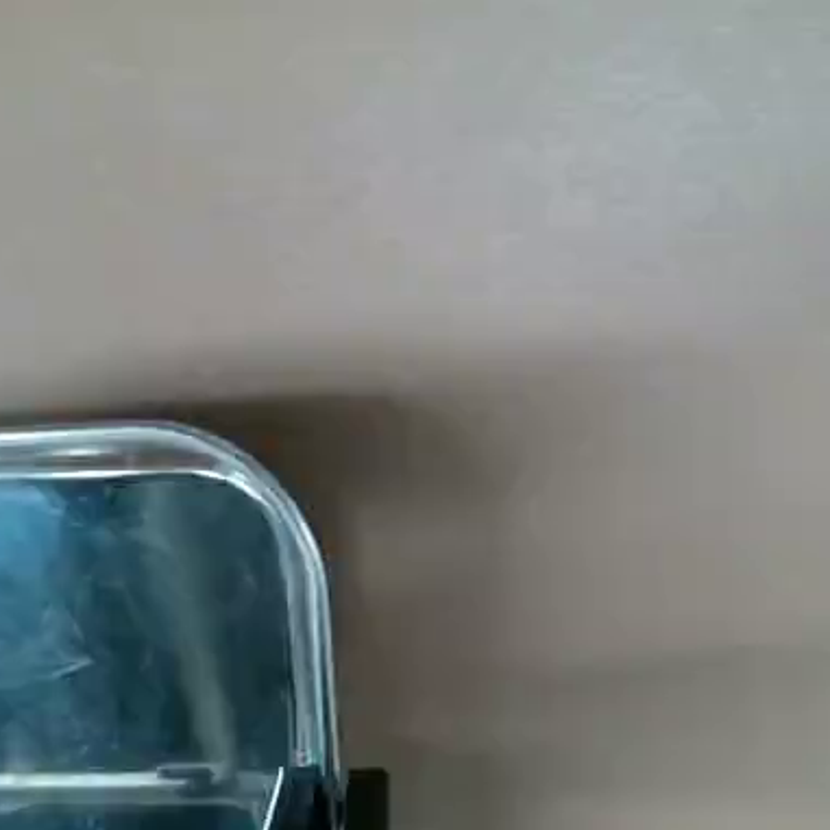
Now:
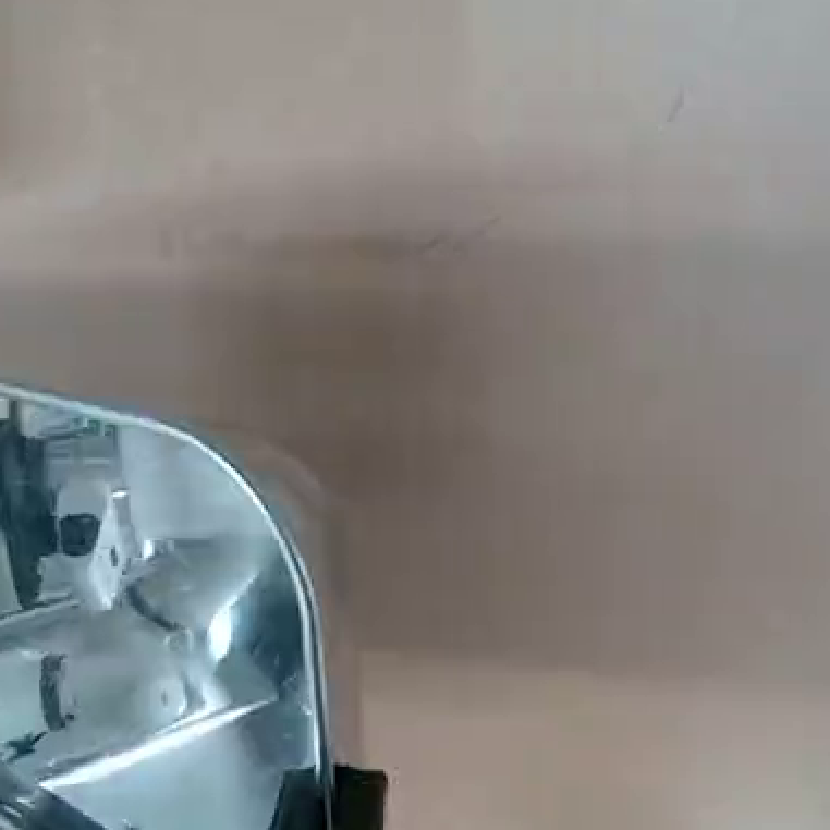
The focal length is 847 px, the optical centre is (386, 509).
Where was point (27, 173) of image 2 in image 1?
out of view
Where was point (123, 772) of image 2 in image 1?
out of view
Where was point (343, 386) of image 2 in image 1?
out of view
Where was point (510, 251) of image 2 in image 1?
out of view
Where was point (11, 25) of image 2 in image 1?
out of view
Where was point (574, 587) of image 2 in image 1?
out of view
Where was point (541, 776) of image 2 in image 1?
out of view
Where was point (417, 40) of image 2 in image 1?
out of view
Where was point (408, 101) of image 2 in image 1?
out of view
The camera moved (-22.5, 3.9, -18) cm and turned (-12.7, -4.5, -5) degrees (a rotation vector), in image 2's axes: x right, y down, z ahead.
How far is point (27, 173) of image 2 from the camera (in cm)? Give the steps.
Same point in image 1: out of view, so can't triangulate
Estimated depth ≈ 38.9 cm
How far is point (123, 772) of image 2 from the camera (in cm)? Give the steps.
Same point in image 1: out of view, so can't triangulate
Estimated depth ≈ 23.5 cm
